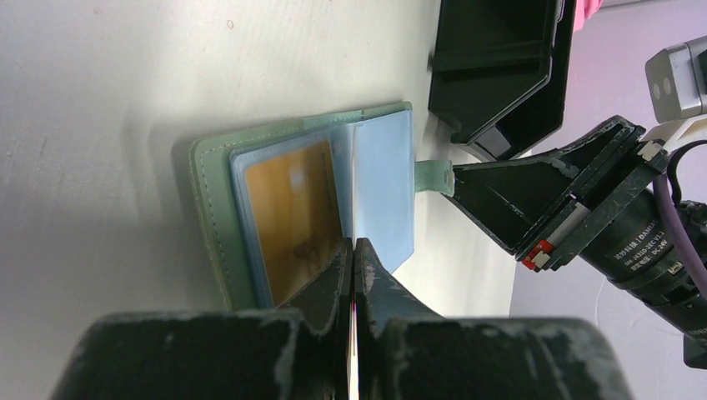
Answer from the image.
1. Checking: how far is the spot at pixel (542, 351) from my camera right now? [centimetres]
3.1
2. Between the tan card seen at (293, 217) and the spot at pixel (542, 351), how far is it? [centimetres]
11.9
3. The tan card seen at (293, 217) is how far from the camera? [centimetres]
14.3
